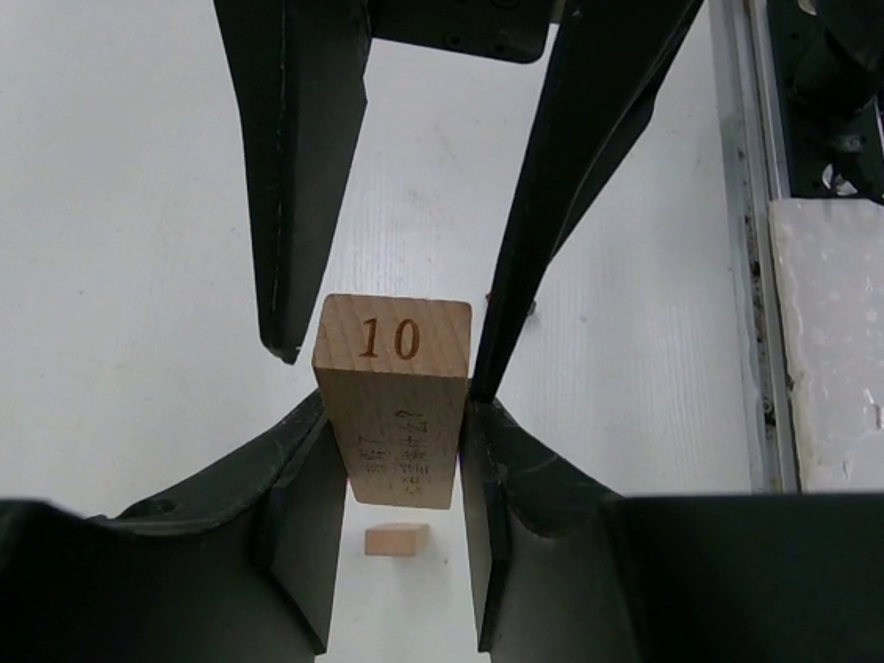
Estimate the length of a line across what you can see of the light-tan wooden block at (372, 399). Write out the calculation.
Real size: about 2.4 cm
Edge pixels: (323, 396), (463, 406)
Size in pixels = sqrt((463 - 323)^2 + (406 - 396)^2) = 140 px
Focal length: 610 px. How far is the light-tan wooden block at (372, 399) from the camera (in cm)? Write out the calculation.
Distance = focal length * real size / size in pixels = 610 * 2.4 / 140 = 10.5 cm
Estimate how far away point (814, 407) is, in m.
0.445
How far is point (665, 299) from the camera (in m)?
0.472
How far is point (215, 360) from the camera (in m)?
0.487
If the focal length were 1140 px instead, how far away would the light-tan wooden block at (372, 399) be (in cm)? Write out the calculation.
Distance = focal length * real size / size in pixels = 1140 * 2.4 / 140 = 19.5 cm
